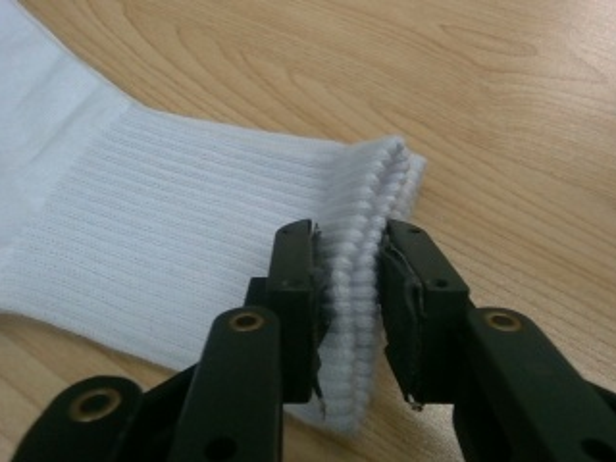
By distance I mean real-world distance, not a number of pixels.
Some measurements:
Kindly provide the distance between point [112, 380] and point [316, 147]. roughly 8.5 centimetres
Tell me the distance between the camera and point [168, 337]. roughly 9.5 centimetres
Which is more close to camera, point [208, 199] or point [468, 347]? point [468, 347]
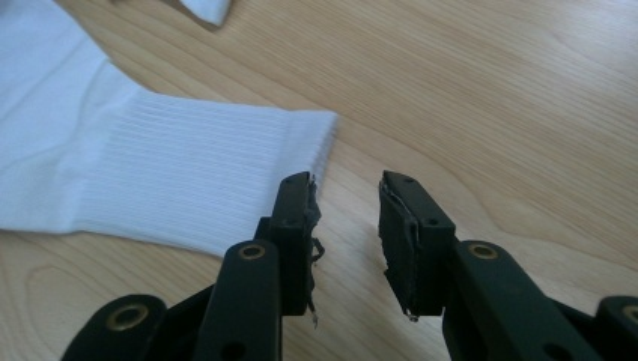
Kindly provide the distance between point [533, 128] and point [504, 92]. roughly 2.2 centimetres
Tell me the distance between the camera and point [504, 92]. roughly 15.3 centimetres
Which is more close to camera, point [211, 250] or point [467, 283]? point [467, 283]
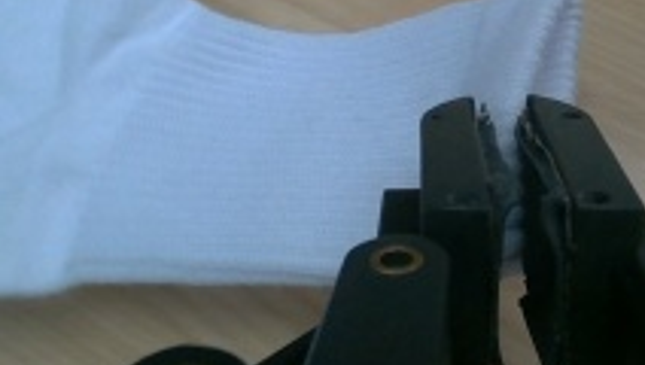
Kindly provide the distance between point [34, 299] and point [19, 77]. roughly 5.3 centimetres
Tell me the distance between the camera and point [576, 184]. roughly 7.4 centimetres
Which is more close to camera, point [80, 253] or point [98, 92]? point [80, 253]
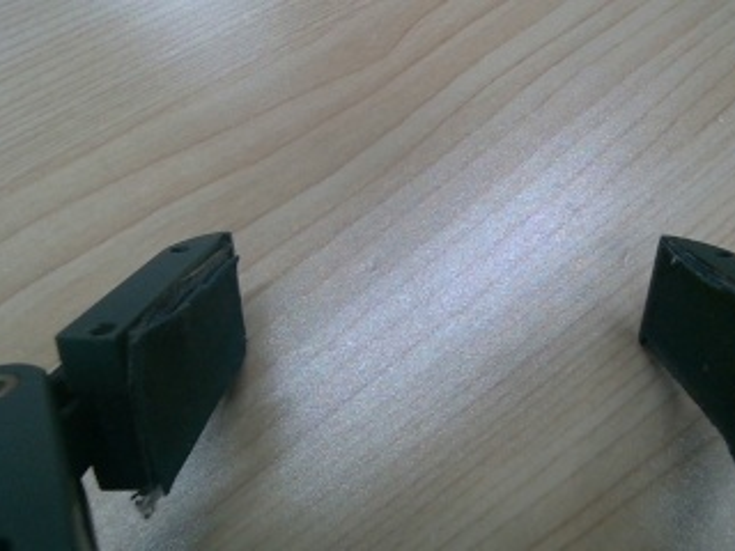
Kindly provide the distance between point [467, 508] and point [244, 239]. roughly 7.2 centimetres
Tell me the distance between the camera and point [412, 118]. roughly 12.5 centimetres
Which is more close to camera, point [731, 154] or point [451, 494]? point [451, 494]
